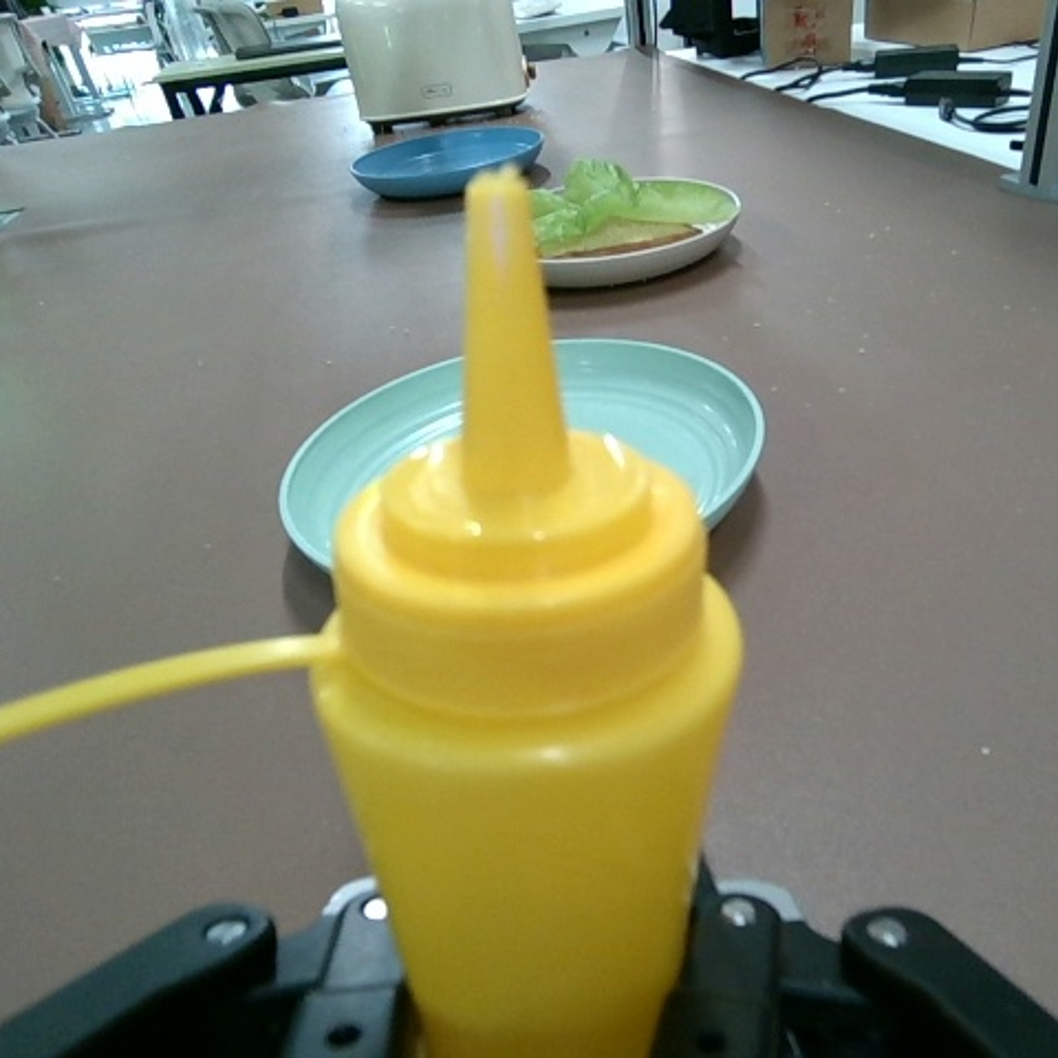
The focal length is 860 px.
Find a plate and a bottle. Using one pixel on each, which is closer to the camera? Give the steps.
Plate: at (682, 408), depth ≈ 39.5 cm
Bottle: at (525, 693), depth ≈ 6.6 cm
Comparison: 6.6 < 39.5
Closer to the camera: bottle
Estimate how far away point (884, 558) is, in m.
0.311
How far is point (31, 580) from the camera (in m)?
0.357
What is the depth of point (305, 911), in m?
0.219
